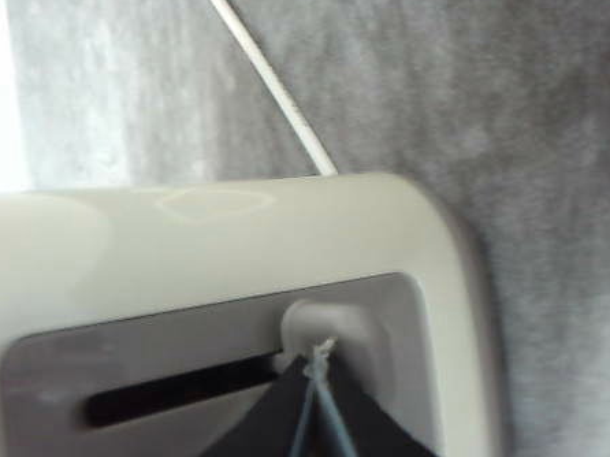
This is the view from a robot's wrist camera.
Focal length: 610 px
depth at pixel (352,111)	0.271m
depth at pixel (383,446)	0.090m
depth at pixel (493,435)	0.190m
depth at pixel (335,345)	0.148m
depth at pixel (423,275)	0.181m
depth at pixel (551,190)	0.189m
